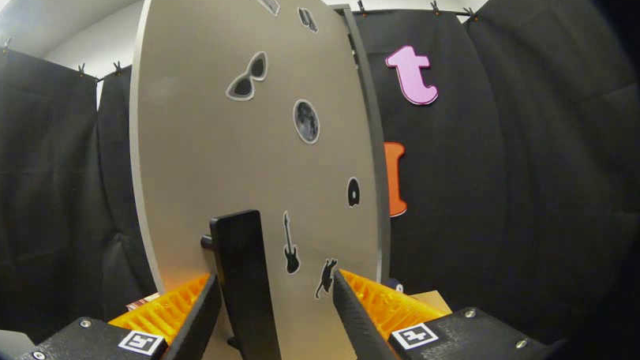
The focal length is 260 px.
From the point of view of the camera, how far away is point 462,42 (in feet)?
2.748

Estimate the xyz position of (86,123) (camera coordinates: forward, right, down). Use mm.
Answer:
(837, -1108, -306)

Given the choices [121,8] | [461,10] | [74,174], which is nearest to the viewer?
[74,174]

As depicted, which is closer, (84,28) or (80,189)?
(80,189)

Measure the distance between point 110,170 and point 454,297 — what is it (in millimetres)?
1665

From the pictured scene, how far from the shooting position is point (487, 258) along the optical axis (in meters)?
0.860

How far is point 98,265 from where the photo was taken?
0.768 meters

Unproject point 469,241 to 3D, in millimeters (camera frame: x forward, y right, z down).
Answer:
(874, 603, 280)

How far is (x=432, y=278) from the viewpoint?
901 mm

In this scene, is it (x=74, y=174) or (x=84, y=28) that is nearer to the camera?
(x=74, y=174)

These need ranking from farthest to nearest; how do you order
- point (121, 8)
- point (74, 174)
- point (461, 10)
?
point (121, 8), point (461, 10), point (74, 174)

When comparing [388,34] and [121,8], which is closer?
[388,34]

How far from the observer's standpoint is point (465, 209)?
87.4 cm

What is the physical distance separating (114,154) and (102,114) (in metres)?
0.267

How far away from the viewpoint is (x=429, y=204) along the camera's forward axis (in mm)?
893

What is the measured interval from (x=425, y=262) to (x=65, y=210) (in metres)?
1.488

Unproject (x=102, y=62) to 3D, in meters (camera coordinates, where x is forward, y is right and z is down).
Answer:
(1.024, -1.324, -0.851)

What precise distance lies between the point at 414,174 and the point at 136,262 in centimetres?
126.7

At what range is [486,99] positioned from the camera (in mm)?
839

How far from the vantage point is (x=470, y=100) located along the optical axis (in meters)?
0.851

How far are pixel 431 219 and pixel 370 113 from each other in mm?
670

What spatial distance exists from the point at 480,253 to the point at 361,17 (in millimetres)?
1193

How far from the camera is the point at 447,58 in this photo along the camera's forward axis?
85.3cm
